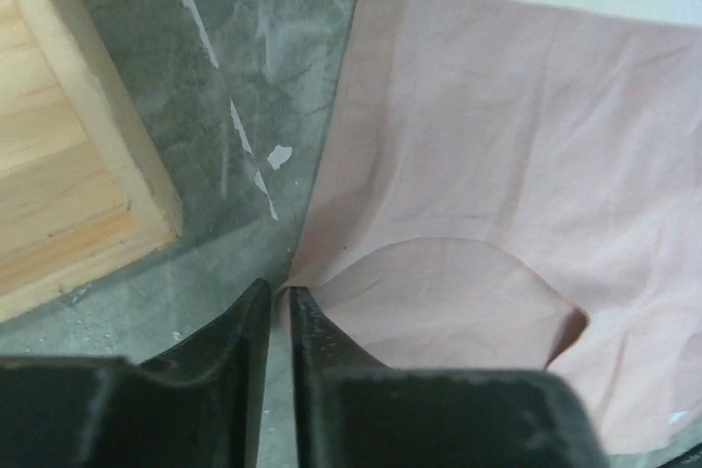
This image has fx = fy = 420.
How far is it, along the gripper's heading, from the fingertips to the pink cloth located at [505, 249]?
Close to 2.6cm.
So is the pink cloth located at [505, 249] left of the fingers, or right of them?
Should be right.
